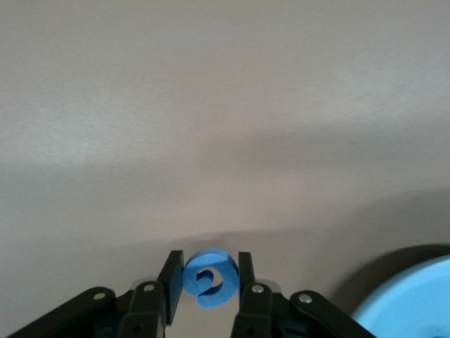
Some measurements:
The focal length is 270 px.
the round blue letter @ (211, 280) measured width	3cm.
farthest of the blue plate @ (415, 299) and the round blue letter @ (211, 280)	The blue plate.
